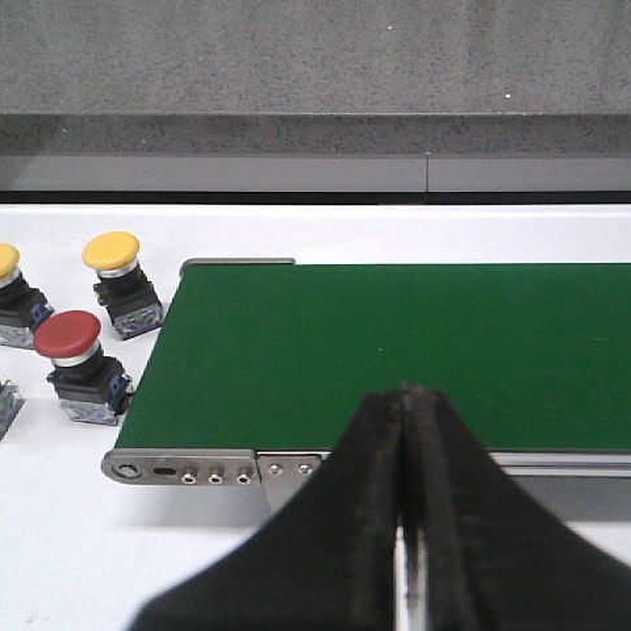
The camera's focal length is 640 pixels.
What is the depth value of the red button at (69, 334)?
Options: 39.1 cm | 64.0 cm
39.1 cm
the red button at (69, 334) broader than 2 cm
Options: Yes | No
Yes
